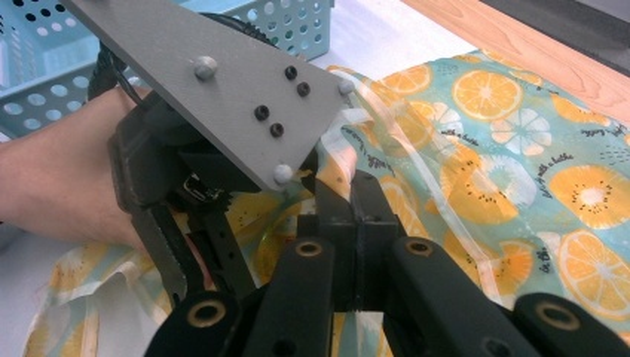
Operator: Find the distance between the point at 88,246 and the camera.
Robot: 21.4 centimeters
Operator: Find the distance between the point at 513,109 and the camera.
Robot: 25.5 centimeters
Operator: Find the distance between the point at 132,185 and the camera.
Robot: 12.0 centimeters
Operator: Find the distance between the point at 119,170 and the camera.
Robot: 12.2 centimeters
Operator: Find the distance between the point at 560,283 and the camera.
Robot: 19.0 centimeters
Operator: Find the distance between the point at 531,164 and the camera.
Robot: 23.7 centimeters
